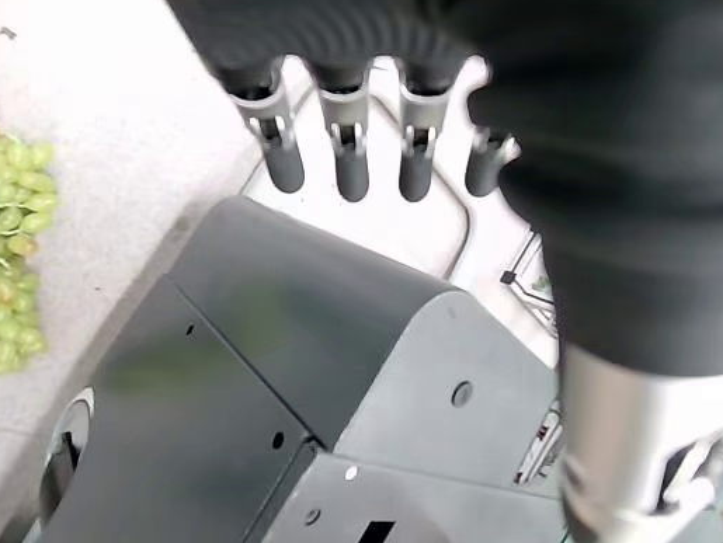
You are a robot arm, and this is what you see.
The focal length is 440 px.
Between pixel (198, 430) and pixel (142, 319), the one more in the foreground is pixel (198, 430).
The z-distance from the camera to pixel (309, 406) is 283 mm.
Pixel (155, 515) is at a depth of 320 mm.
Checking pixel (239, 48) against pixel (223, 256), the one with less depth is pixel (239, 48).
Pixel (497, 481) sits 414 mm from the camera.
